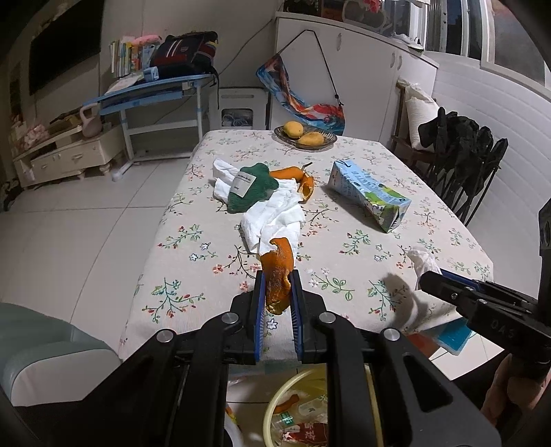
Question: what depth is point <365, 334> at
Tell me briefly.
Answer: The camera sees point <365, 334> at a depth of 7.1 cm.

Question: Please tell me the depth of point <424, 308> as seen from the camera. Tell me briefly.
Answer: In camera coordinates, point <424, 308> has a depth of 16.7 cm.

Question: Find which of point <244, 147> and point <105, 191> lies farther from the camera. Answer in a sentence.
Answer: In terms of distance to the camera, between point <244, 147> and point <105, 191> the larger belongs to point <105, 191>.

